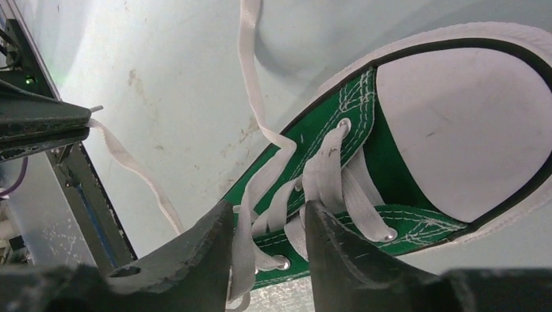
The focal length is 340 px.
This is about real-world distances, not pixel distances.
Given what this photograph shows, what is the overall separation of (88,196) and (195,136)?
25.9 cm

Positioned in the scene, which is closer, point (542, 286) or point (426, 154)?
point (542, 286)

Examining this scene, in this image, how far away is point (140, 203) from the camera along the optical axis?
366mm

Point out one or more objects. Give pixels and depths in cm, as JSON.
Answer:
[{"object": "shoe", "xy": [406, 228], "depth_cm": 13.4}]

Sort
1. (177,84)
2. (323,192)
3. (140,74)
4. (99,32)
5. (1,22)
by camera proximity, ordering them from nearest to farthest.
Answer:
(323,192) < (177,84) < (140,74) < (99,32) < (1,22)

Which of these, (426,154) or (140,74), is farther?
(140,74)

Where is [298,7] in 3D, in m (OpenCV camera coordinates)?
(0.012, -0.083, 0.193)

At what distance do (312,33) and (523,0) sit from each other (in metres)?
0.096

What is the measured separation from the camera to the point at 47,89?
0.448 meters

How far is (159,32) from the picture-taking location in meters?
0.275

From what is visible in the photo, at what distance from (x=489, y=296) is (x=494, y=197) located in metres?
0.104

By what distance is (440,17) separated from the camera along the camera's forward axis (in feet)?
0.495

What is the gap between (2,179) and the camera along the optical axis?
719mm

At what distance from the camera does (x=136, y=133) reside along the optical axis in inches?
13.23

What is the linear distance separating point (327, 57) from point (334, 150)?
0.070m

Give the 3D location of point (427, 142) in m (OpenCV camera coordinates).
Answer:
(0.055, -0.005, 0.126)

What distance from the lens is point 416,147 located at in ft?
0.420

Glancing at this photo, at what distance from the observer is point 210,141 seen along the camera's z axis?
0.880ft
